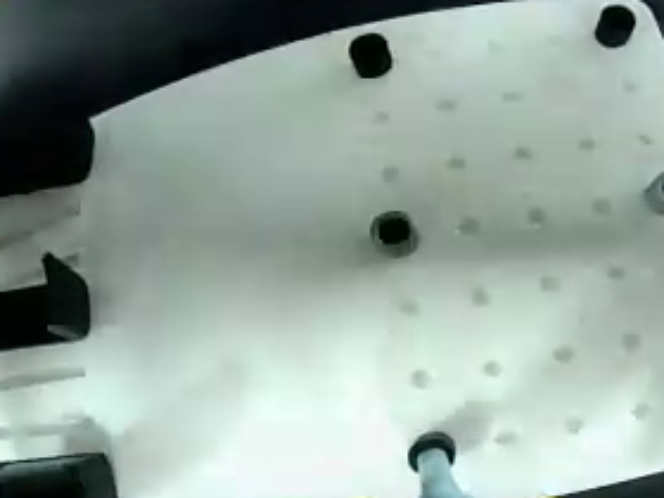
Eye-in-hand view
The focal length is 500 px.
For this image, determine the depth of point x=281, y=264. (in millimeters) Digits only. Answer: 152
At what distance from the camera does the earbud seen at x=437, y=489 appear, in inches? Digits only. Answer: 4.0
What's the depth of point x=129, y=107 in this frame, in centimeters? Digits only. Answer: 18.6
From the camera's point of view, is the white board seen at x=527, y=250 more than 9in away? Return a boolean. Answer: false
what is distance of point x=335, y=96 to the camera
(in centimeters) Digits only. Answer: 16.1
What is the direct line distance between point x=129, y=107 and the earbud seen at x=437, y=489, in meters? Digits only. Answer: 0.175
